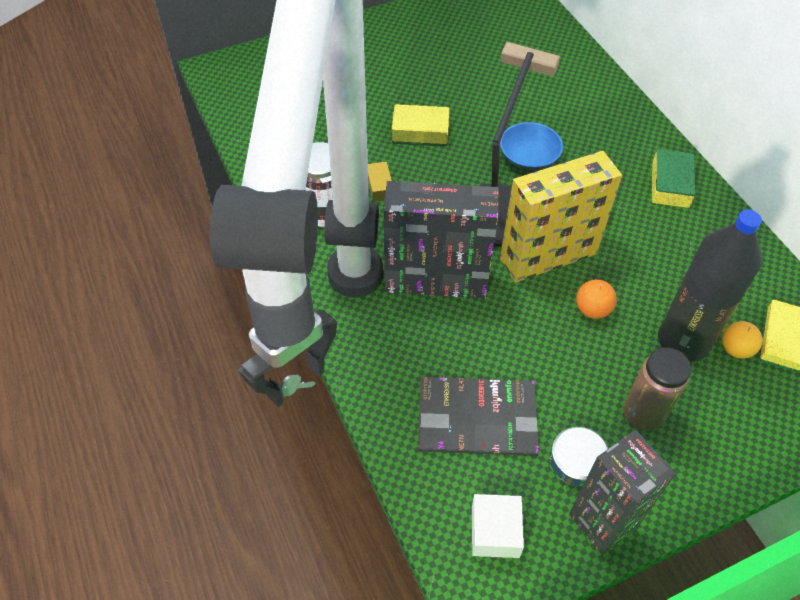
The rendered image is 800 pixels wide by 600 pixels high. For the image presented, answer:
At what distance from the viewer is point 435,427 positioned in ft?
4.162

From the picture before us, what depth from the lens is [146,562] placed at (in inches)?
73.53

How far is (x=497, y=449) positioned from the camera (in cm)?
124.8

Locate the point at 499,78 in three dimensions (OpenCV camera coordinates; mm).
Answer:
(211, -470, 1742)

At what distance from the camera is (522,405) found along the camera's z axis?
1291 mm

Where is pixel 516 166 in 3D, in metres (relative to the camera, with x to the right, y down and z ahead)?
(0.223, -0.256, 1.575)

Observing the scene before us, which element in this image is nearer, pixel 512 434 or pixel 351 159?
pixel 351 159

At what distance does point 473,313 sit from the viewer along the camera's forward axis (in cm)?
140.1

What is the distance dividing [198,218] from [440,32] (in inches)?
39.10

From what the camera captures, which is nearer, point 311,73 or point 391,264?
point 311,73

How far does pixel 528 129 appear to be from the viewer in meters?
1.622

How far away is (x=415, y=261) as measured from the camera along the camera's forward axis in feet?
4.415

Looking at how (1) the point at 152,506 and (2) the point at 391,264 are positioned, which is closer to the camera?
(2) the point at 391,264

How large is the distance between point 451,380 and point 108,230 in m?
1.490

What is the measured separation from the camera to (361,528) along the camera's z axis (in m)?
1.914

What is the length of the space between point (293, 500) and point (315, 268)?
29.00 inches

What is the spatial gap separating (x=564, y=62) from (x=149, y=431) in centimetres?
132.3
